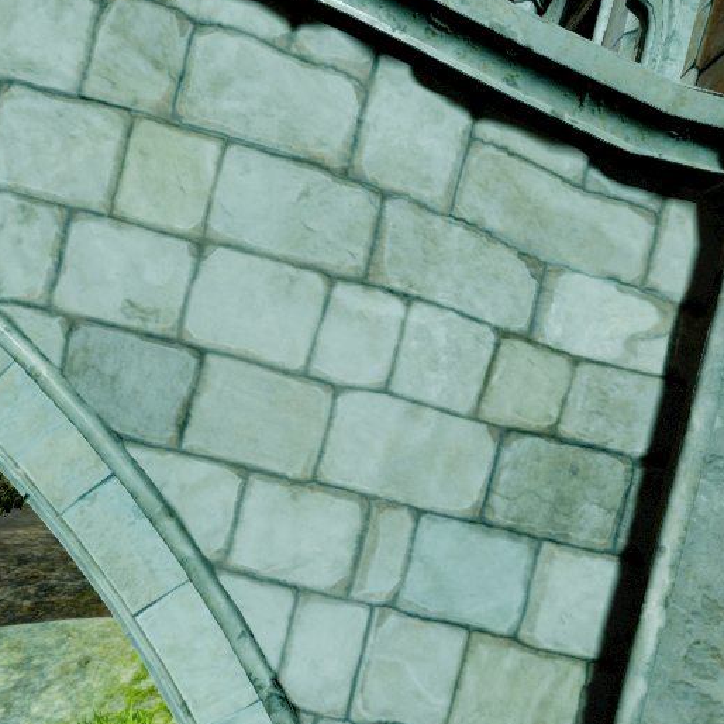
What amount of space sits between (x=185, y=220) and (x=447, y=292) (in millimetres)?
1098

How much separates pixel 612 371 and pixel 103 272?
2.12 metres

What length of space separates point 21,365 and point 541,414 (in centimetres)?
206

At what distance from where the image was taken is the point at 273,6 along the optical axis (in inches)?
74.3

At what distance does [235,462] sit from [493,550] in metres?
1.12

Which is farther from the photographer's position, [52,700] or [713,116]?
[52,700]

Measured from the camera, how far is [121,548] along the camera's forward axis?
5.67 feet

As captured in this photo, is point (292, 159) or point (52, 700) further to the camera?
point (52, 700)

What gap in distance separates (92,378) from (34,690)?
6.34 m

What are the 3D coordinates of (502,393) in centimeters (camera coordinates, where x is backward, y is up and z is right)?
(-187, -14, 57)

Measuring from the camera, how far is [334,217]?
1865mm

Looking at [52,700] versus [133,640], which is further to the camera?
[52,700]

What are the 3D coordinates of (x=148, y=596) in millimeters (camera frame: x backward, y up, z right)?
(-1724, -939, -854)

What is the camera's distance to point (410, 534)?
5.98 ft

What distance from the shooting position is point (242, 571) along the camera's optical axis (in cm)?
178

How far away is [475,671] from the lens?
71.3 inches

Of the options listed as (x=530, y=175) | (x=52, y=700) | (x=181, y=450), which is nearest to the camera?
(x=181, y=450)

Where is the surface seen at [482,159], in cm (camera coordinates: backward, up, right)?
(-191, 82, 49)

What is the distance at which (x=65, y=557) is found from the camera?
890 centimetres

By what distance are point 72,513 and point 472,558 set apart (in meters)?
1.62

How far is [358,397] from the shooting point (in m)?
1.84

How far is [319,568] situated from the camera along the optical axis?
5.88 feet

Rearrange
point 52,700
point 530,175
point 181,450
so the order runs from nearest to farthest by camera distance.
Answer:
point 181,450, point 530,175, point 52,700
